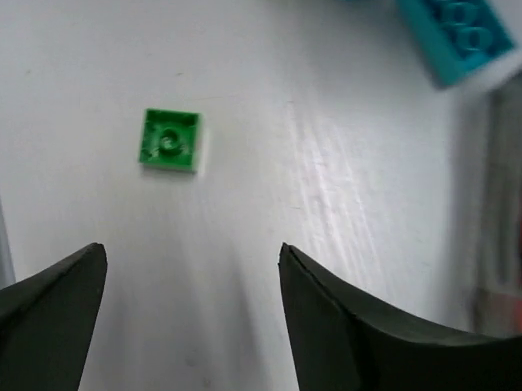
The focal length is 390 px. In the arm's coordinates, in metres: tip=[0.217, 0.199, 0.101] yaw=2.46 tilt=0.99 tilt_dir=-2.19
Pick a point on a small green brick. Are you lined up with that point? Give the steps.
Small green brick: at (171, 140)
Where the gripper would land if it went straight down: (210, 252)
Error right in the picture ≈ -0.022 m
Error up in the picture ≈ 0.065 m
Picture right, in the arm's axes = (cos(yaw), sin(yaw)) = (cos(2.46), sin(2.46)) = (-0.777, 0.630)
Picture up, in the arm's axes = (-sin(yaw), cos(yaw)) = (-0.630, -0.777)
Move = error right × picture right + error up × picture up = -0.022 × (-0.777, 0.630) + 0.065 × (-0.630, -0.777) = (-0.024, -0.064) m
New position = tip + move = (0.217, 0.199) + (-0.024, -0.064) = (0.193, 0.135) m
Length of the move = √((-0.024)² + (-0.064)²) = 0.068 m
Lined up (within 0.02 m)? 0.068 ≥ 0.02, so no
